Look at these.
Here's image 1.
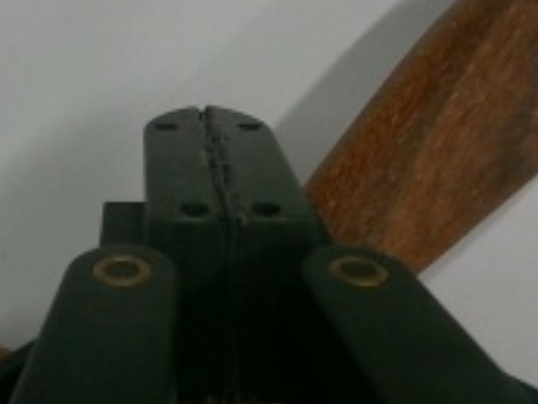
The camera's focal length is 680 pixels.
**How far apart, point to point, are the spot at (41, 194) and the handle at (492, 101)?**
I get 7.9 cm.

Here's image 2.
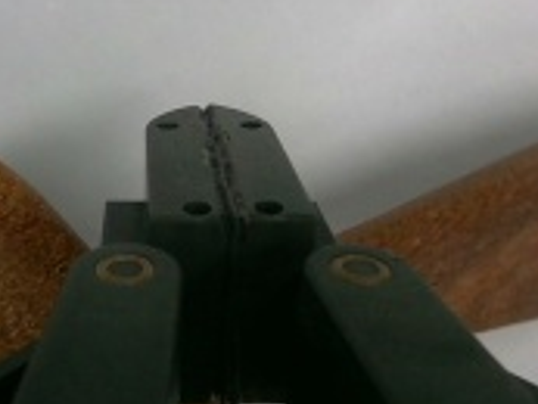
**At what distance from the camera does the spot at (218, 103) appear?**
Roughly 12.2 cm.

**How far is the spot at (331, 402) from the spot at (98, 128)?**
Around 6.8 cm.

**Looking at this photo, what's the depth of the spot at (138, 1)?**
About 11.6 cm.

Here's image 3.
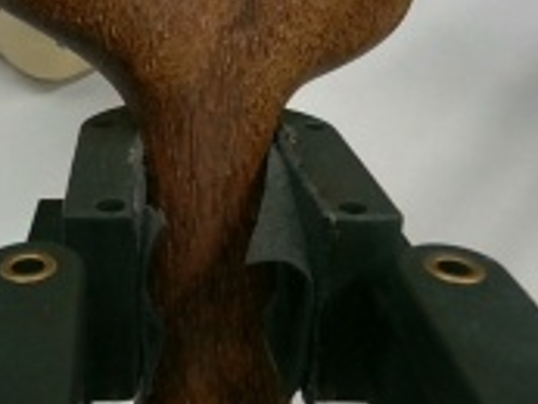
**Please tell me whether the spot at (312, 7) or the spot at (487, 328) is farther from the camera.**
That's the spot at (312, 7).

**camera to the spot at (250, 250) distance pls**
Close to 8.3 cm.

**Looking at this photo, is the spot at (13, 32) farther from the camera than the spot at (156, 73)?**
Yes.

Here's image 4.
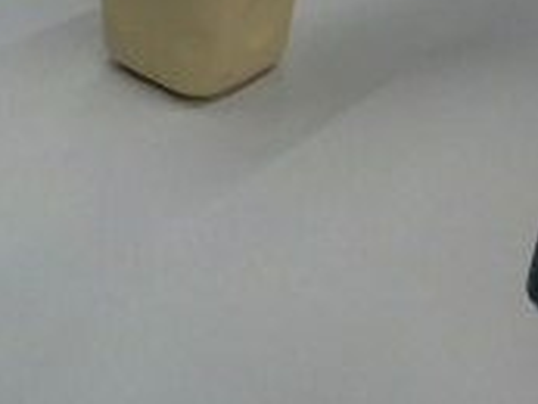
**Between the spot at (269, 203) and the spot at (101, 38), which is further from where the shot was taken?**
The more distant is the spot at (101, 38).

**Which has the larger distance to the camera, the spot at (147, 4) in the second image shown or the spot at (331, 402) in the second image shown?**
The spot at (147, 4) in the second image shown is further away.

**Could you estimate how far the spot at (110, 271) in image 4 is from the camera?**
Roughly 25.0 cm from the viewpoint.

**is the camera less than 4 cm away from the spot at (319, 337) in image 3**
No.

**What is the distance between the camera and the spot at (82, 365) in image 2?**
I'd estimate 5.9 cm.

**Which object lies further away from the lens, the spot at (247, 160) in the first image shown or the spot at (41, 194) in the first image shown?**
The spot at (41, 194) in the first image shown, I'd say.

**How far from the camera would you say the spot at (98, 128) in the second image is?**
It's 11.7 cm away.

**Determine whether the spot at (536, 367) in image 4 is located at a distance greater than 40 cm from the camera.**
No.

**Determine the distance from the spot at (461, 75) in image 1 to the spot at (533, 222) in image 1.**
Roughly 4.3 cm.

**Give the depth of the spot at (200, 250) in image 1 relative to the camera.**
Depth: 7.9 cm.

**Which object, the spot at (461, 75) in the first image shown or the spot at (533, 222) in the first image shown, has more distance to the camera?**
My answer is the spot at (533, 222) in the first image shown.

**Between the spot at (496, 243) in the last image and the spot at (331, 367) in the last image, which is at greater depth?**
It would be the spot at (496, 243) in the last image.

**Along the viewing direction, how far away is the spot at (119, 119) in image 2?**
It's 11.8 cm away.

